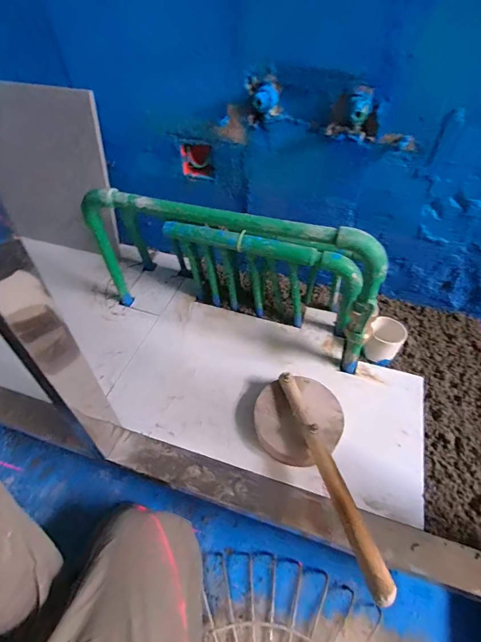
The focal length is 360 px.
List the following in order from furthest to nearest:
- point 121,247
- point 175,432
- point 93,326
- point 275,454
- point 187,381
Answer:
point 121,247 → point 93,326 → point 187,381 → point 175,432 → point 275,454

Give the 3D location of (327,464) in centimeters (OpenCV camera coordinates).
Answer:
(12.9, 21.2, 52.5)

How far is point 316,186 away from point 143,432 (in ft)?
1.962

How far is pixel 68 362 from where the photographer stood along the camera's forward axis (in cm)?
74.7

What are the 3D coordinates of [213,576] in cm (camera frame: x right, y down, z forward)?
(-5.2, 49.7, 69.5)

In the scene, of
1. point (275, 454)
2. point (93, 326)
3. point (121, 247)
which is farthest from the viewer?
point (121, 247)

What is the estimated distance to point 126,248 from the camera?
99.0 cm

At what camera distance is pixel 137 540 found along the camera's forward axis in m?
0.550

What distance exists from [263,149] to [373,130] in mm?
208

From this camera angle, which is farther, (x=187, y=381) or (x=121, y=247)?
(x=121, y=247)

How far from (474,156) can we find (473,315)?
380 mm

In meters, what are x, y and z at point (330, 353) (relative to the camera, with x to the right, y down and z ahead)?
(0.196, 0.070, 0.778)

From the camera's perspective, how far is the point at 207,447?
0.642 meters

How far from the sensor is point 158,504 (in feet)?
2.588

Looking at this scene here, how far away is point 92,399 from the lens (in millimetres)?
711

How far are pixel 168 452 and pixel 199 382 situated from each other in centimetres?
15.1

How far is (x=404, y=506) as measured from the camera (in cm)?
57.4

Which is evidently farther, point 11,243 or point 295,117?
point 11,243

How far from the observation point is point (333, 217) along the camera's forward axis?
77.2cm

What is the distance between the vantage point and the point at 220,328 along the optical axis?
2.690ft

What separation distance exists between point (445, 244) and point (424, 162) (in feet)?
0.612

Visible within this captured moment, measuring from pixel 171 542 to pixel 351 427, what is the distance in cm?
37.7

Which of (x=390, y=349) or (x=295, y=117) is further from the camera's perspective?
(x=390, y=349)
